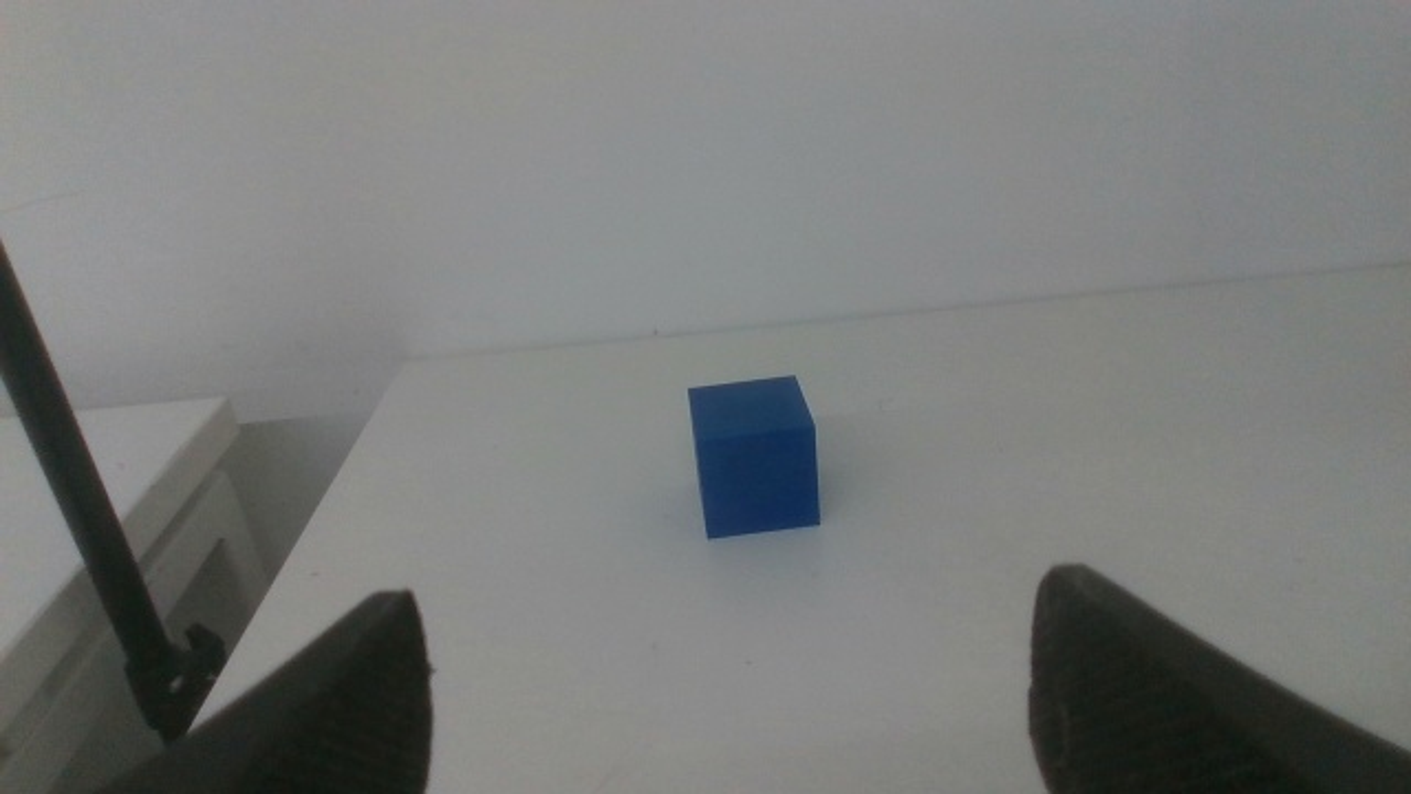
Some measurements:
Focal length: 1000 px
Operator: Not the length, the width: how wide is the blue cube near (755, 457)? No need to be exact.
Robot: I'd say 2 in.
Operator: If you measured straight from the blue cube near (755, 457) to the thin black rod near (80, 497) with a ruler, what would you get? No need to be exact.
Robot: Best guess: 11 in.
